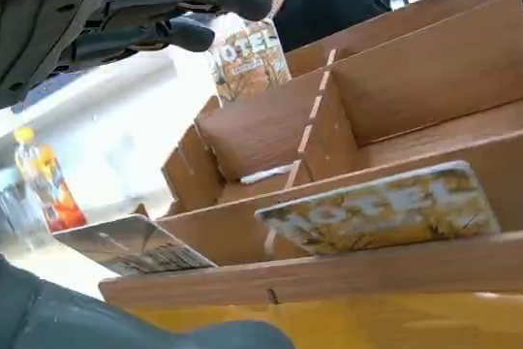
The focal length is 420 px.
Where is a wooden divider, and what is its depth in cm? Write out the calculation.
Location: (448, 70)
Endpoints: (423, 29), (454, 116)
Apparent size = √((454 − 423)² + (116 − 29)²) = 92 px
Actual size ≈ 5.1 cm
Distance = focal length × actual size ÷ apparent size = 420 × 5.1 ÷ 92 = 23.3 cm
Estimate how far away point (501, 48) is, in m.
0.213
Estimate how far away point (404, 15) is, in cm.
24.7
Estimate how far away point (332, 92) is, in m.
0.244
